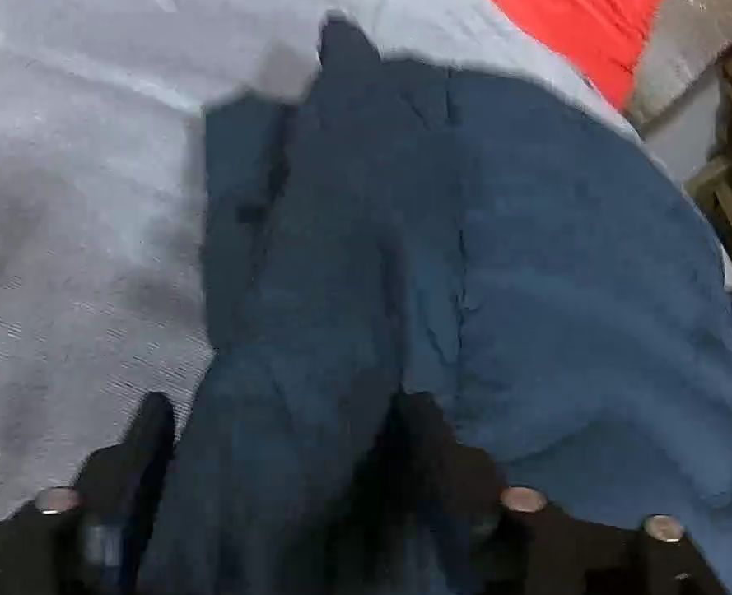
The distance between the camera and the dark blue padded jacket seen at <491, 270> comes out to 0.161 m.
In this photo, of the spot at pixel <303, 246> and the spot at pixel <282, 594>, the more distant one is the spot at pixel <303, 246>.
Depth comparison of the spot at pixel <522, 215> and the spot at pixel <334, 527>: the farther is the spot at pixel <522, 215>.
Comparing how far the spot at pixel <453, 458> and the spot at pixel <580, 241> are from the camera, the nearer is the spot at pixel <453, 458>.
